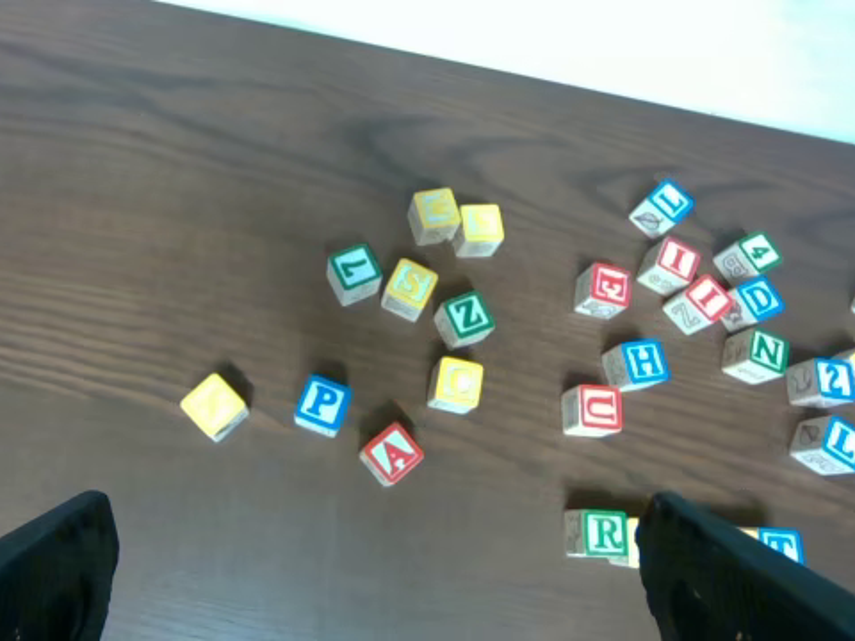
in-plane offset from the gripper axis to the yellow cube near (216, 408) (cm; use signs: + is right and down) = (-9.9, 14.0)
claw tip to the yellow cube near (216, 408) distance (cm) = 29.1
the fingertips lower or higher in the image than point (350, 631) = higher
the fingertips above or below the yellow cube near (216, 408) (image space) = below
